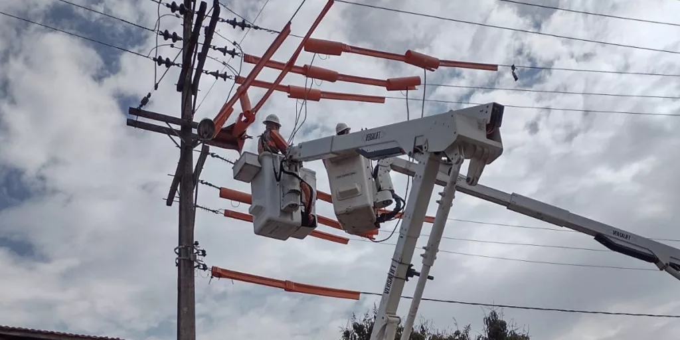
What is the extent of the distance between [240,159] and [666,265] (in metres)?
6.03

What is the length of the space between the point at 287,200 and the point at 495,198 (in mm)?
2982

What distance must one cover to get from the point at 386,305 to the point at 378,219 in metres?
2.22

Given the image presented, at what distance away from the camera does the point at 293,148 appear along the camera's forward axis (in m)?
7.93

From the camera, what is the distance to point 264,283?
1023cm

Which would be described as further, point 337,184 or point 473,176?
point 337,184

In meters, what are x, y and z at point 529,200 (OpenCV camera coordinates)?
(2.45, 0.39, 8.79)

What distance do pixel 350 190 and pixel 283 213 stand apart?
808mm

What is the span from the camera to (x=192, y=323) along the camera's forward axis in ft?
29.0

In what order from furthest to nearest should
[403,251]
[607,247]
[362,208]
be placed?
[607,247]
[362,208]
[403,251]

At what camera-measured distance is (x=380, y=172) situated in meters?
8.36

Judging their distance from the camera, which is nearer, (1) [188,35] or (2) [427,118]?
(2) [427,118]

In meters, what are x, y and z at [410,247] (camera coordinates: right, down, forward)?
(0.61, 0.68, 5.97)

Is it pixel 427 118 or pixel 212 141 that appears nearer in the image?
pixel 427 118

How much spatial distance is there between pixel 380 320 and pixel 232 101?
449 centimetres

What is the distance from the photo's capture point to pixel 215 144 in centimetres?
1009

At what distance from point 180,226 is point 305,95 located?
262 centimetres

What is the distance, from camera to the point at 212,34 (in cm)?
1015

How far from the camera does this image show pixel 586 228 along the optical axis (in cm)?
898

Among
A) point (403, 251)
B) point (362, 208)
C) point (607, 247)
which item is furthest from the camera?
point (607, 247)

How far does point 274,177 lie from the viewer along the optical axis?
25.7 ft

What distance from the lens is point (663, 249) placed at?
31.1ft

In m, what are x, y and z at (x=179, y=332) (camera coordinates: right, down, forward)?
(-2.06, 2.09, 8.75)
